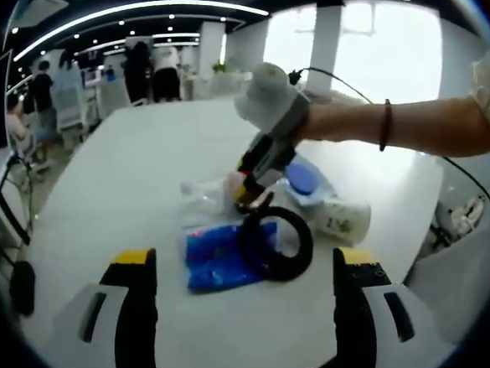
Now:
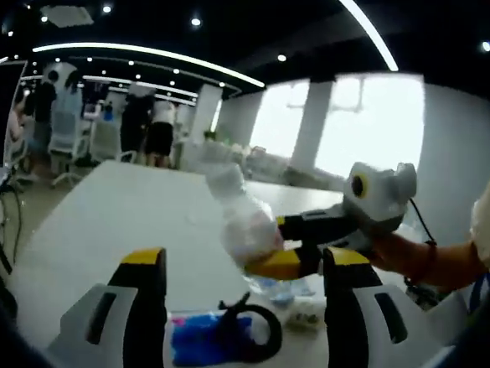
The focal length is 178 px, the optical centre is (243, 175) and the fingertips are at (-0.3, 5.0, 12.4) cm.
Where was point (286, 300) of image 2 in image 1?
[314, 204]
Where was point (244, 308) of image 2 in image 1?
[267, 212]
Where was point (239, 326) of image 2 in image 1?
[263, 234]
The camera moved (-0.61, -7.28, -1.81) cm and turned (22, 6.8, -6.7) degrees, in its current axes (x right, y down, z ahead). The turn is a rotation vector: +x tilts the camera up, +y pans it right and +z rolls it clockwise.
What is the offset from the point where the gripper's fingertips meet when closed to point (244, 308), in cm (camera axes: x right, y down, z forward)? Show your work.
Same point in image 1: (267, 212)
Lens distortion: too large to triangulate
Depth by eye ≈ 23.0 cm
Right of the camera ≈ 0.1 cm
Down from the camera ≈ 21.7 cm
Offset = (right, down, depth) - fingertips = (0.1, 21.7, 23.0) - (-0.3, 5.0, 12.4) = (0.4, 16.7, 10.6) cm
Between the fingers? no
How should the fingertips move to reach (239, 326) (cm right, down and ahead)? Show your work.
Same point in image 1: (263, 234)
Lens distortion: too large to triangulate
Depth by eye ≈ 19.4 cm
Right of the camera ≈ -0.6 cm
Down from the camera ≈ 22.6 cm
Offset = (right, down, depth) - fingertips = (-0.6, 22.6, 19.4) - (-0.3, 5.0, 12.4) = (-0.3, 17.6, 7.0) cm
Between the fingers? no
